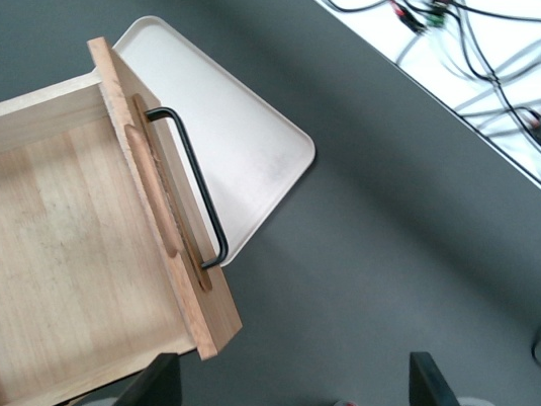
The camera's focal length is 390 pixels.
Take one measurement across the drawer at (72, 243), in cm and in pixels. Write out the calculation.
Real span ≈ 28.3 cm
Endpoints: (24, 96), (117, 378)
Span in pixels = √((117 − 24)² + (378 − 96)²) = 297 px
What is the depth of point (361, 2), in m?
0.662
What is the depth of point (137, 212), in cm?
42.4
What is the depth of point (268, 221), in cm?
64.2
